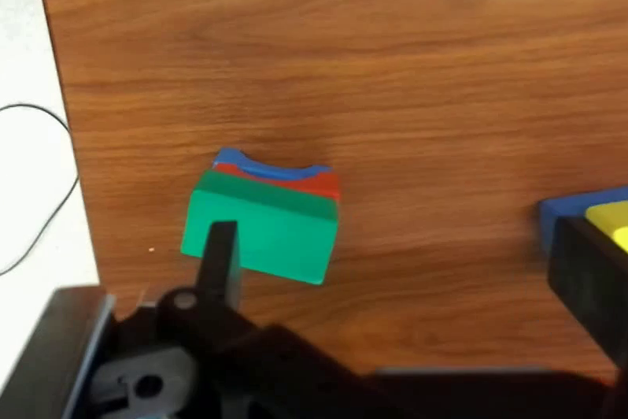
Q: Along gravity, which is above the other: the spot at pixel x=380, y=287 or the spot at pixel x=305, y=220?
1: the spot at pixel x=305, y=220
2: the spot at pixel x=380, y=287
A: 1
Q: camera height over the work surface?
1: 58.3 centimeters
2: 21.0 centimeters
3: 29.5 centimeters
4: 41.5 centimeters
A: 3
